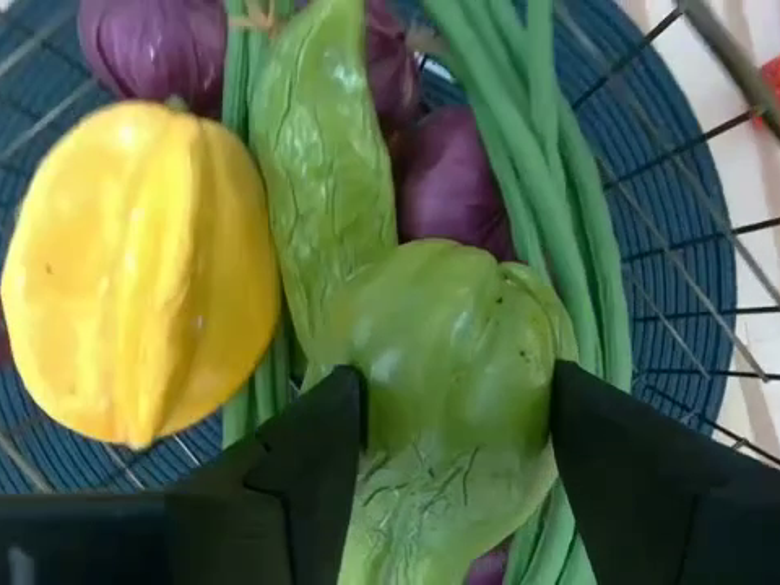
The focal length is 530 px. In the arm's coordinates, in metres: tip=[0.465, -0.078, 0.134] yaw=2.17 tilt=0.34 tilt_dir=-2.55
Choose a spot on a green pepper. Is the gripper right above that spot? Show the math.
Green pepper: at (446, 351)
Going straight down, the gripper lands at: (451, 389)
Gap right in the image ≈ -0.002 m
Gap up in the image ≈ 0.009 m
Image right, in the arm's axes = (cos(yaw), sin(yaw)) = (cos(2.17), sin(2.17)) = (-0.564, 0.826)
Image up, in the arm's axes = (-sin(yaw), cos(yaw)) = (-0.826, -0.564)
Move = gap right × image right + gap up × image up = -0.002 × (-0.564, 0.826) + 0.009 × (-0.826, -0.564) = (-0.006, -0.007) m
Goal = tip + move = (0.465, -0.078) + (-0.006, -0.007) = (0.459, -0.085) m
Distance to move = √((-0.006)² + (-0.007)²) = 0.009 m
Lined up (within 0.02 m)? 0.009 < 0.02, so yes
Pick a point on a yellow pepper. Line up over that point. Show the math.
Yellow pepper: at (138, 267)
Going straight down, the gripper lands at: (451, 389)
Gap right in the image ≈ -0.076 m
Gap up in the image ≈ 0.027 m
Image right, in the arm's axes = (cos(yaw), sin(yaw)) = (cos(2.17), sin(2.17)) = (-0.564, 0.826)
Image up, in the arm's axes = (-sin(yaw), cos(yaw)) = (-0.826, -0.564)
Move = gap right × image right + gap up × image up = -0.076 × (-0.564, 0.826) + 0.027 × (-0.826, -0.564) = (0.021, -0.078) m
Goal = tip + move = (0.465, -0.078) + (0.021, -0.078) = (0.486, -0.156) m
Distance to move = √(0.021² + (-0.078)²) = 0.081 m
Lined up already (within 0.02 m)? 0.081 ≥ 0.02, so no
